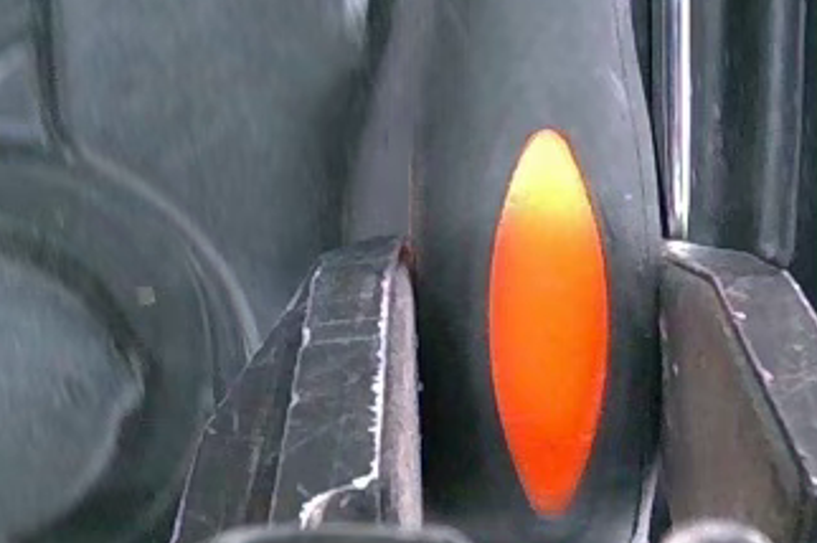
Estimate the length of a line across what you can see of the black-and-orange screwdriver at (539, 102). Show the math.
Actual span ≈ 1.9 cm
Endpoints: (427, 102), (645, 102)
Apparent span = 645 - 427 = 218 px
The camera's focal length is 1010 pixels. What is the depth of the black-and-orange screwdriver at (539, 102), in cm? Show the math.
Depth = focal length × actual span / apparent span = 1010 × 1.9 / 218 = 8.8 cm
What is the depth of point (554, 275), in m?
0.083
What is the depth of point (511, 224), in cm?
8.2
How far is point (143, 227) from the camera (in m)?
0.105
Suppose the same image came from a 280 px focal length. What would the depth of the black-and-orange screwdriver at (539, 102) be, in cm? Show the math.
Depth = focal length × actual span / apparent span = 280 × 1.9 / 218 = 2.4 cm
